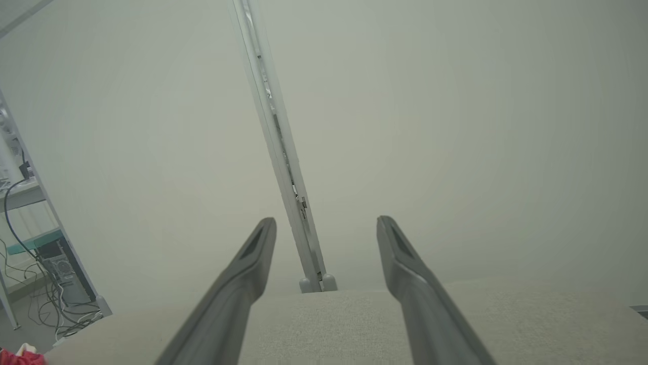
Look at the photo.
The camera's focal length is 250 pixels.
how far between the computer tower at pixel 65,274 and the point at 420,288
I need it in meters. About 2.025 meters.
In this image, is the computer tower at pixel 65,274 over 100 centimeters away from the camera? Yep.
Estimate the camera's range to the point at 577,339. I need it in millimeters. Estimated at 271 millimeters.
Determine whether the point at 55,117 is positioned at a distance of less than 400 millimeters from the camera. Nope.
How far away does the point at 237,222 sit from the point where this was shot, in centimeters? Around 78.3 centimeters.
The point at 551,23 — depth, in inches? It's roughly 18.8 inches from the lens.
